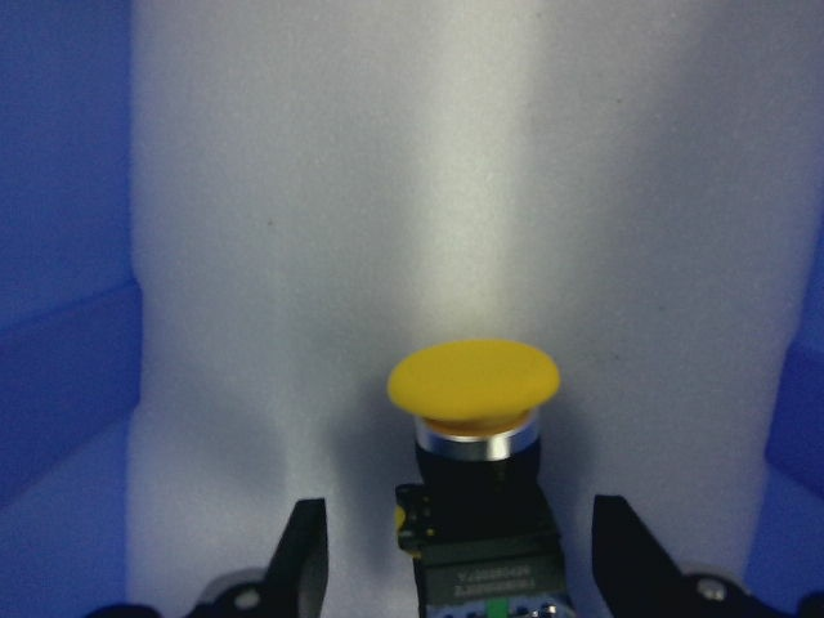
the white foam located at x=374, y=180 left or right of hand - Left.
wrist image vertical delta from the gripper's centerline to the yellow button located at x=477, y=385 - Up 42 millimetres.
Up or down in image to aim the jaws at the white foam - Up.
